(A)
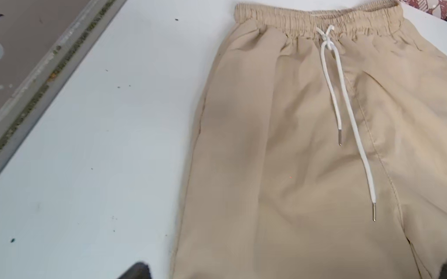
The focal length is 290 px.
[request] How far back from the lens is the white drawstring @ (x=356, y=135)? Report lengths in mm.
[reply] 369
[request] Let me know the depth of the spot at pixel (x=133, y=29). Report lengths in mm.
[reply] 410
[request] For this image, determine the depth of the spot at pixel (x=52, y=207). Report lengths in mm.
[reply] 333
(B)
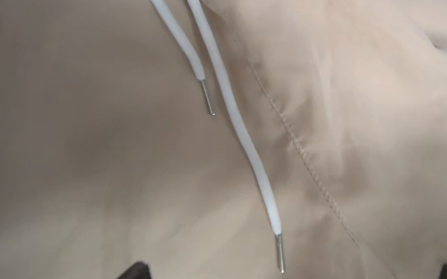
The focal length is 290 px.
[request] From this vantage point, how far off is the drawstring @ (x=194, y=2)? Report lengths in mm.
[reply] 167
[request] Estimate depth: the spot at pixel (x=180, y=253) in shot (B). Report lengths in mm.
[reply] 167
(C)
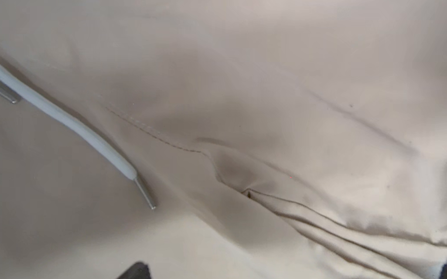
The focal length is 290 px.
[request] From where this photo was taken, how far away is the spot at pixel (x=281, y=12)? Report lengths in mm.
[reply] 201
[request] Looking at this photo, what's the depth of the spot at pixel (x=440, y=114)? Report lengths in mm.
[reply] 201
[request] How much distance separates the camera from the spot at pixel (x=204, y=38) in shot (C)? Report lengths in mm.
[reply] 196
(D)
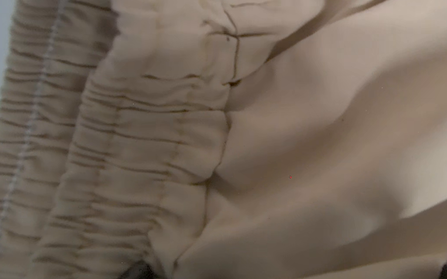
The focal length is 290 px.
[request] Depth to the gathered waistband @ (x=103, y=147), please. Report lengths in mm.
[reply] 97
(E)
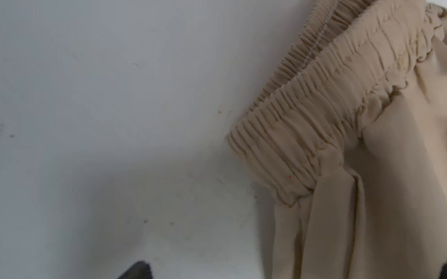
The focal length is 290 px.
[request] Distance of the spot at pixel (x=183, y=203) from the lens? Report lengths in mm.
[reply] 127
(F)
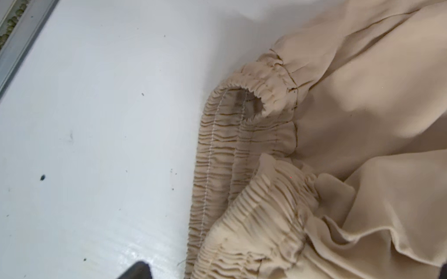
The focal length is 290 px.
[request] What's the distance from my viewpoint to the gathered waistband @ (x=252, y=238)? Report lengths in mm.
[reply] 154
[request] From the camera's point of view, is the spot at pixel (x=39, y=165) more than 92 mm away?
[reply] Yes
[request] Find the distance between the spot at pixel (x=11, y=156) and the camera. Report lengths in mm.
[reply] 226
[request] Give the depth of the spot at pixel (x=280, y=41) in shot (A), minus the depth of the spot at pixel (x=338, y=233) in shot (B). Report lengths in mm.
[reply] 228
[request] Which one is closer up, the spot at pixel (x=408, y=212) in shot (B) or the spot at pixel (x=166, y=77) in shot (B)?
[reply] spot at pixel (x=166, y=77) in shot (B)
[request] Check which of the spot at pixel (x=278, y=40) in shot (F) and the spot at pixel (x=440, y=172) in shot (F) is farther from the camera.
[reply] spot at pixel (x=278, y=40) in shot (F)
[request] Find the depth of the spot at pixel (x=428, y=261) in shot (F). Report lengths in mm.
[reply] 139
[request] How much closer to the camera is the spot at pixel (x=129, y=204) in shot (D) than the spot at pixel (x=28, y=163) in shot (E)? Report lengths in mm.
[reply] 21
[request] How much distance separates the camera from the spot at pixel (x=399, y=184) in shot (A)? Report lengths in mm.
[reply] 346
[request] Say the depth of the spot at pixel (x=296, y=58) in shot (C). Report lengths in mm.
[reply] 197
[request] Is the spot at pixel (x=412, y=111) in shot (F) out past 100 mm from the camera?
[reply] Yes
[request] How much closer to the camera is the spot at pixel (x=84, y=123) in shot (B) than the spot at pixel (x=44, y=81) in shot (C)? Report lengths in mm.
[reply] 29
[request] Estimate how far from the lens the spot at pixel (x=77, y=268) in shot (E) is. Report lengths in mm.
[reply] 121
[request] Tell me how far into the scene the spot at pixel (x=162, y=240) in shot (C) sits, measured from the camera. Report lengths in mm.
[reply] 183
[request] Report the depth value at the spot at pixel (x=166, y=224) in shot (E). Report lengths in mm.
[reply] 126
